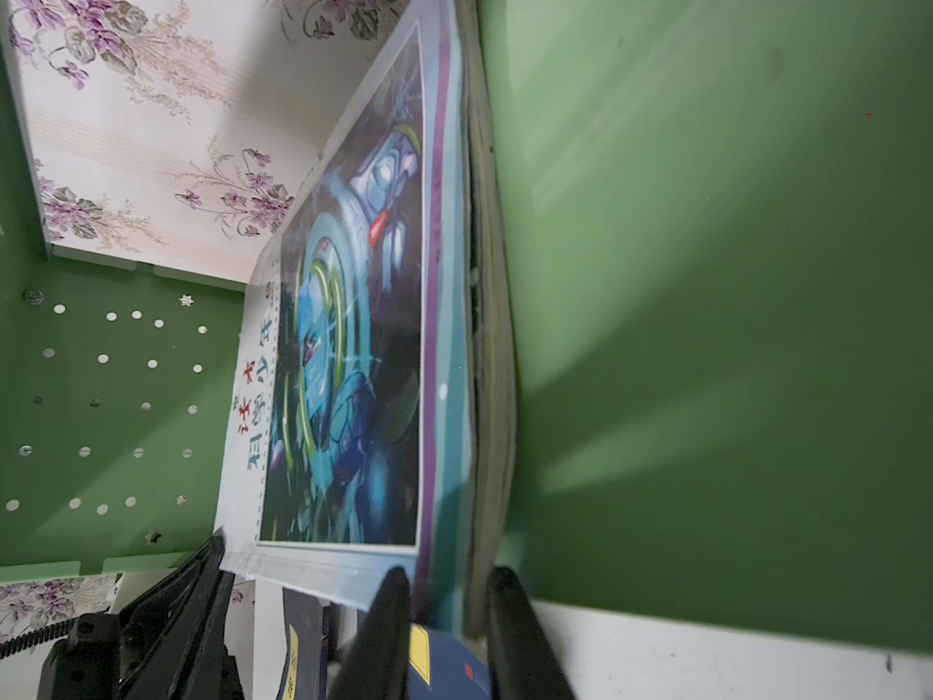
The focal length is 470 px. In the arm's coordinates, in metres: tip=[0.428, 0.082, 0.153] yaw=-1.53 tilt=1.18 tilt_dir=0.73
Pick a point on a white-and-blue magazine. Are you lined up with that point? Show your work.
White-and-blue magazine: pixel (357, 357)
Spot straight below the gripper: (452, 588)
Error right in the image ≈ -0.058 m
Error up in the image ≈ 0.059 m
Image right, in the arm's axes = (cos(yaw), sin(yaw)) = (cos(-1.53), sin(-1.53)) = (0.041, -0.999)
Image up, in the arm's axes = (-sin(yaw), cos(yaw)) = (0.999, 0.041)
Move = error right * image right + error up * image up = -0.058 * (0.041, -0.999) + 0.059 * (0.999, 0.041) = (0.057, 0.060) m
Goal = tip + move = (0.428, 0.082) + (0.057, 0.060) = (0.485, 0.142) m
Distance to move = sqrt(0.057^2 + 0.060^2) = 0.083 m
Lined up (within 0.02 m)? 0.083 >= 0.02, so no
